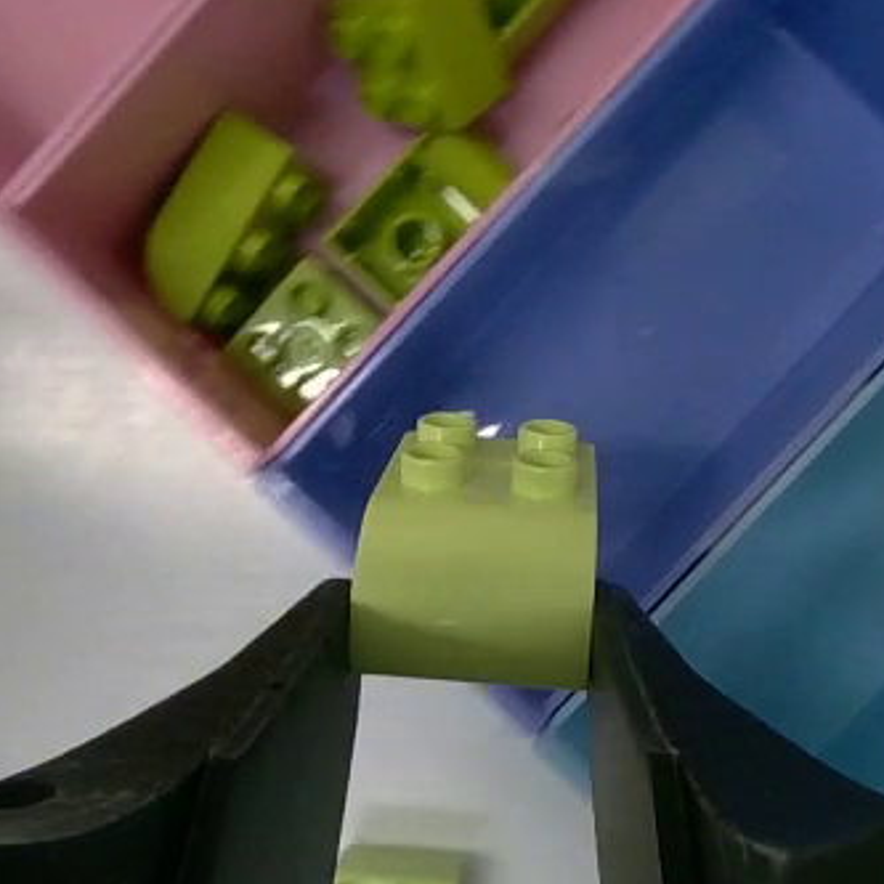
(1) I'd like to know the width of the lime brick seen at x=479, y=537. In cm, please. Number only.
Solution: 3.1
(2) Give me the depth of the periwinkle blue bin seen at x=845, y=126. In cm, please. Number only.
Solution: 26.5
